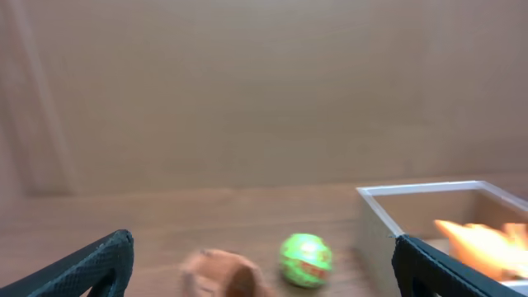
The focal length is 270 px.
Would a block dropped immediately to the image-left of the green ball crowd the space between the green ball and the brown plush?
yes

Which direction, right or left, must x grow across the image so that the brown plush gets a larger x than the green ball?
left

